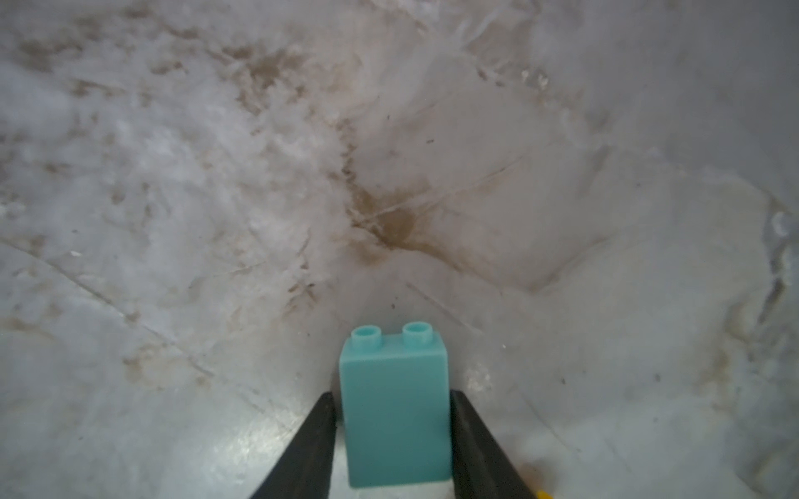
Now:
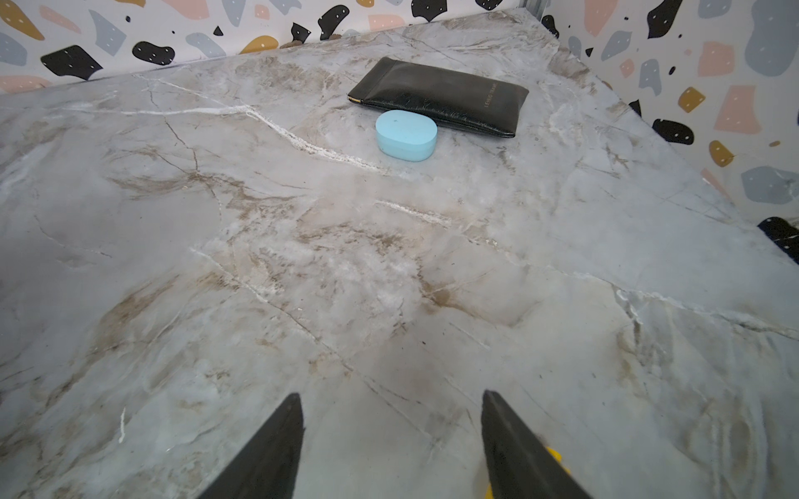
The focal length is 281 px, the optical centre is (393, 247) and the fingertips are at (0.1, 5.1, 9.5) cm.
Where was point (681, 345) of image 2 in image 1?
out of view
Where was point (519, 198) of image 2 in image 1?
out of view
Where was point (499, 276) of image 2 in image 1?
[533, 176]
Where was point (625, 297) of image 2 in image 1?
[785, 228]
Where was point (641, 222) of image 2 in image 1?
out of view
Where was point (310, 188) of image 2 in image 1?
out of view
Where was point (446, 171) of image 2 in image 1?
out of view
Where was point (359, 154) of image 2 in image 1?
out of view
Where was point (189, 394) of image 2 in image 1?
out of view
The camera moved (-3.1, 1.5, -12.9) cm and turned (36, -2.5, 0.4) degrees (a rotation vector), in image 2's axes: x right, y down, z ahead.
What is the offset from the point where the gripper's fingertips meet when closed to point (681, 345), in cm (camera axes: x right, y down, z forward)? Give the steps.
Match in image 1: out of view, so can't triangulate
Depth by eye ≈ 18.8 cm
Right of the camera ≈ 19.4 cm
Down from the camera ≈ 6.1 cm
From the fingertips = (right, down, depth) - fingertips = (19.4, 6.1, 18.8) - (0.1, 5.1, 9.5) = (19.3, 1.0, 9.3) cm
If I closed now, would that point be between the fingertips? no
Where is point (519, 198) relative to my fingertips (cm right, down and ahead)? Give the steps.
Match in image 1: out of view, so can't triangulate
Depth by eye ≈ 25.0 cm
Right of the camera ≈ 11.3 cm
Down from the camera ≈ -4.1 cm
From the fingertips = (right, down, depth) - fingertips = (11.3, -4.1, 25.0) - (0.1, 5.1, 9.5) = (11.2, -9.2, 15.5) cm
If I closed now, would that point be between the fingertips? no
